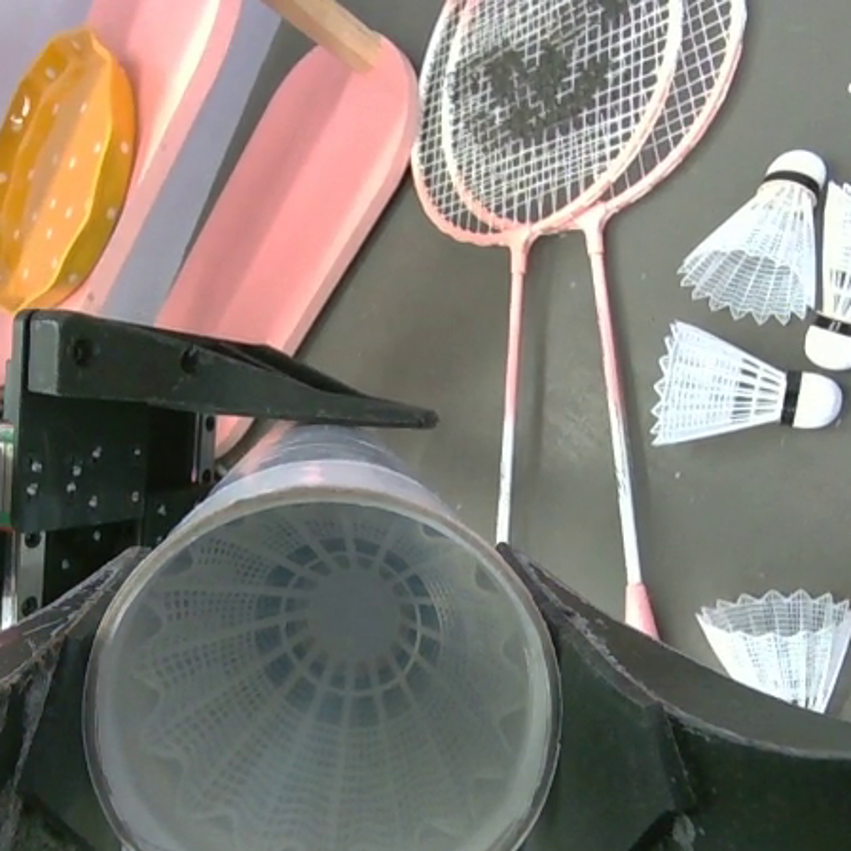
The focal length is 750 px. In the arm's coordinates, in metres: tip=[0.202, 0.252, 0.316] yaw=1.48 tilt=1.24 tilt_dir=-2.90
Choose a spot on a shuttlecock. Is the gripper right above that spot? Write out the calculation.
Shuttlecock: at (715, 389)
Going straight down, the gripper lands at: (743, 607)
Error right in the picture ≈ 0.009 m (measured parallel to the ground, though from here the point appears left of the landing spot)
Error up in the picture ≈ 0.100 m
Picture right, in the arm's axes = (cos(yaw), sin(yaw)) = (cos(1.48), sin(1.48)) = (0.091, 0.996)
Picture up, in the arm's axes = (-sin(yaw), cos(yaw)) = (-0.996, 0.091)
Move = error right · picture right + error up · picture up = 0.009 · (0.091, 0.996) + 0.100 · (-0.996, 0.091) = (-0.099, 0.018) m
New position = tip + move = (0.202, 0.252) + (-0.099, 0.018) = (0.103, 0.270) m
Length of the move = √((-0.099)² + 0.018²) = 0.101 m
Lined up (within 0.02 m)? 0.101 ≥ 0.02, so no
